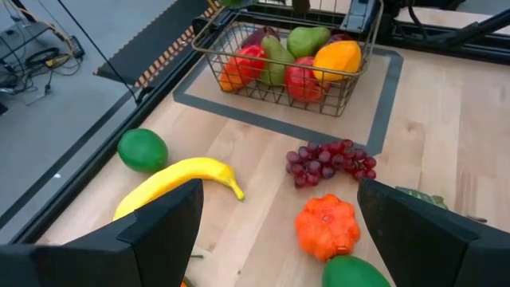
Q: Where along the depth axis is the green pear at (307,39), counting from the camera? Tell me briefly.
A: Somewhere near 492 millimeters.
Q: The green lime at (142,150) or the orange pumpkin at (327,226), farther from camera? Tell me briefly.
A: The more distant is the green lime.
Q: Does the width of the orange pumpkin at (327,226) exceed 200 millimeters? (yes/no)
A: no
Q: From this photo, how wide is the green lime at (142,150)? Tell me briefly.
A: Somewhere near 76 millimeters.
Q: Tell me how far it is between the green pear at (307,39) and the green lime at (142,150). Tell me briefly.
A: 357 millimeters or so.
